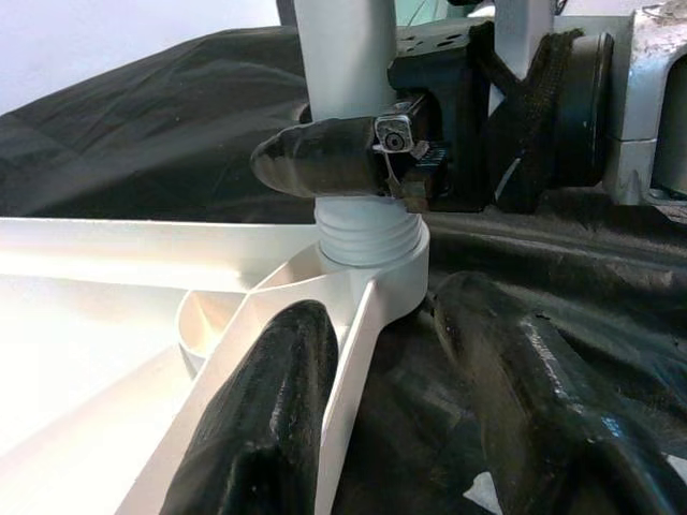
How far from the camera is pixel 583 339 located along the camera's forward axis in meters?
0.178

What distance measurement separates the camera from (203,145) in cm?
34.6

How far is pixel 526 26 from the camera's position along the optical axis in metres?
0.113

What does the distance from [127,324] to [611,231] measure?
244mm

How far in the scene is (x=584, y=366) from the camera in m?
0.065

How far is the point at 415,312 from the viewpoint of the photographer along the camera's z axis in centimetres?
19.7

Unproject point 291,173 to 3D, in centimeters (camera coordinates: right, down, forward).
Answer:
(-2.1, -3.0, 16.0)

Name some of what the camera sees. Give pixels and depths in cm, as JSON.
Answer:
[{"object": "corner socket", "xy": [406, 281], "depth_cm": 18.7}]

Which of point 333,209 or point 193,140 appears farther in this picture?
point 193,140

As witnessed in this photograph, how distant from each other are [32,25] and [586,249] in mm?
592

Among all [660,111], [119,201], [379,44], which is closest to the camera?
[660,111]

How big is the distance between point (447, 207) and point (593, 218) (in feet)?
0.409

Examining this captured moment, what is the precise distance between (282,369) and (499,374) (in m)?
0.034

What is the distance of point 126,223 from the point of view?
0.738ft

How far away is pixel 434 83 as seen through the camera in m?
0.129

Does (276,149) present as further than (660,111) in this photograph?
Yes

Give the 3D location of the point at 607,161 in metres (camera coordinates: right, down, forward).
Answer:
(0.073, -0.026, 0.123)

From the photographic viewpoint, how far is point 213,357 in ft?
0.477
